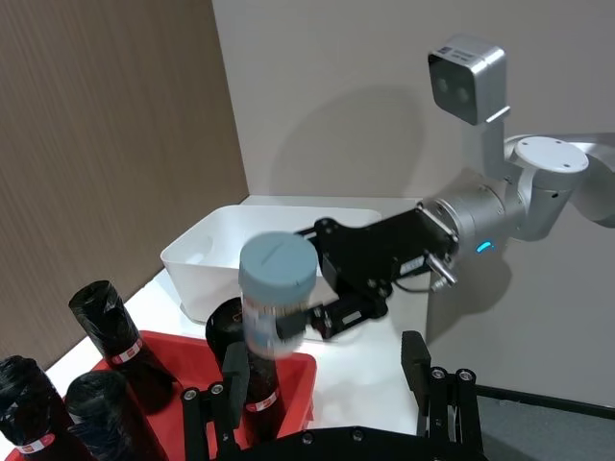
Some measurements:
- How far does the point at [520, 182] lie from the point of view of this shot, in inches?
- About 12.1 in
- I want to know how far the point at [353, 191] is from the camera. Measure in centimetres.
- About 95.6 cm
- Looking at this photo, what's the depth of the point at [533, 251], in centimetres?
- About 92.3 cm
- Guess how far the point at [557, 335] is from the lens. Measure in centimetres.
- About 101.6 cm
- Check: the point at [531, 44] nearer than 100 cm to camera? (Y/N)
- Y
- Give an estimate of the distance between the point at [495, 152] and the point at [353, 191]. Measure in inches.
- About 27.4 in
